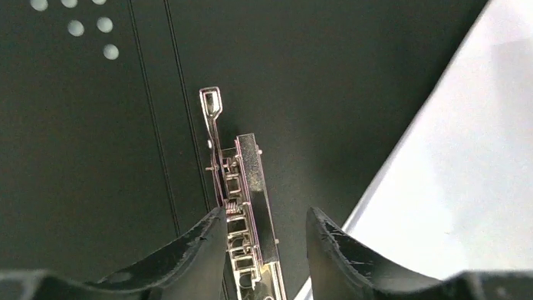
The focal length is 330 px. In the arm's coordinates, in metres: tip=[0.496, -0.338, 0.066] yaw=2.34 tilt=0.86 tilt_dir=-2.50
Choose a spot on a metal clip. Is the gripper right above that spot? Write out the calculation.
Metal clip: pixel (235, 167)
Spot straight below the gripper: (257, 207)
Offset right in the picture ≈ -0.011 m
Offset up in the picture ≈ 0.022 m
Picture right, in the arm's axes = (cos(yaw), sin(yaw)) = (cos(2.34), sin(2.34)) = (-0.696, 0.718)
Picture up, in the arm's axes = (-sin(yaw), cos(yaw)) = (-0.718, -0.696)
Move = offset right × picture right + offset up × picture up = -0.011 × (-0.696, 0.718) + 0.022 × (-0.718, -0.696) = (-0.008, -0.023) m
Goal = tip + move = (0.496, -0.338) + (-0.008, -0.023) = (0.488, -0.361) m
Length of the move = √((-0.008)² + (-0.023)²) = 0.024 m
Lined up (within 0.02 m)? 0.024 ≥ 0.02, so no
